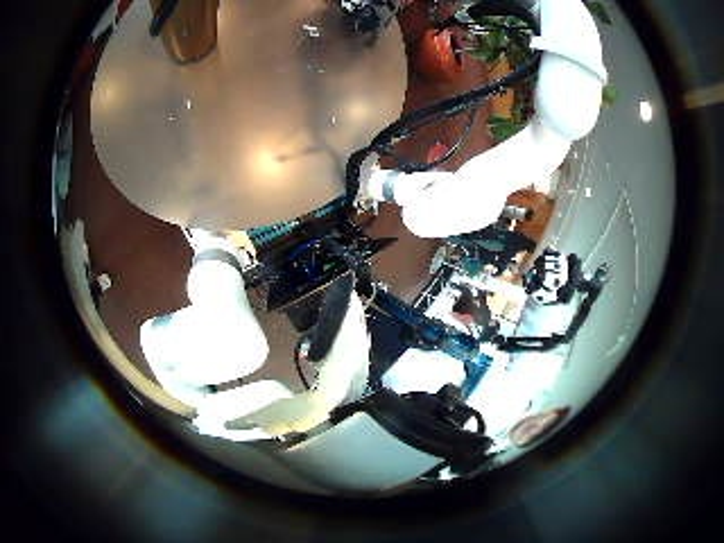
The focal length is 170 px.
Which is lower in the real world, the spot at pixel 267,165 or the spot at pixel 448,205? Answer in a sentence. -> The one that's lower is the spot at pixel 267,165.
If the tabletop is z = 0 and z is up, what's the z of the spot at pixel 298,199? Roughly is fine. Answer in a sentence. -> The spot at pixel 298,199 is 0 cm above the tabletop.
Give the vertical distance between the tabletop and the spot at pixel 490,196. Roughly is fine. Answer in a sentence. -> Relative to the tabletop, the height of the spot at pixel 490,196 is 32 cm.
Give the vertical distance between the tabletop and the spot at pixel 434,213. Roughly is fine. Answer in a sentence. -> The spot at pixel 434,213 is 23 cm above the tabletop.
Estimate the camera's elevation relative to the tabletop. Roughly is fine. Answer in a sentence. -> The lens's height over the tabletop is 36 cm.
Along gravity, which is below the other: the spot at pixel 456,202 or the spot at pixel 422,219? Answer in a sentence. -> Of the spot at pixel 456,202 and the spot at pixel 422,219, the spot at pixel 422,219 is lower.
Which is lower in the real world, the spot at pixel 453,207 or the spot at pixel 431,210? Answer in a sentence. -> The one that's lower is the spot at pixel 431,210.
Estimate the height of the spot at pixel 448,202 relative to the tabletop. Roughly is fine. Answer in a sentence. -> Measured up from the tabletop, the spot at pixel 448,202 is at 25 cm.
